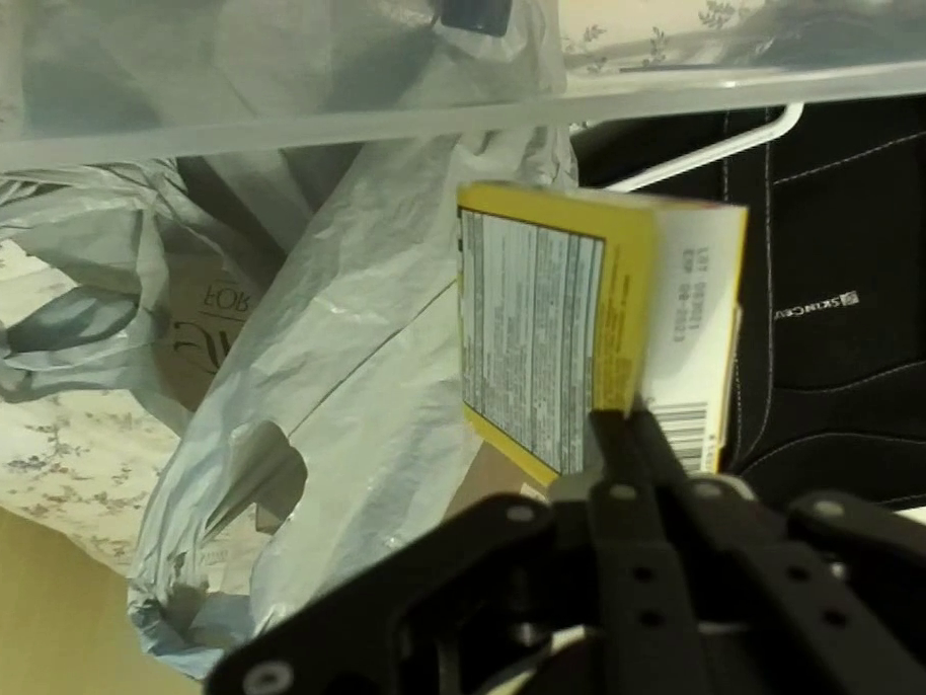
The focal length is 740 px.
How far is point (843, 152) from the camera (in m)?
0.44
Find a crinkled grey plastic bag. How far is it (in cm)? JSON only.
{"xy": [332, 403], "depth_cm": 31.1}
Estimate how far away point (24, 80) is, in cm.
37.9
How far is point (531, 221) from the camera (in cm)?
18.5
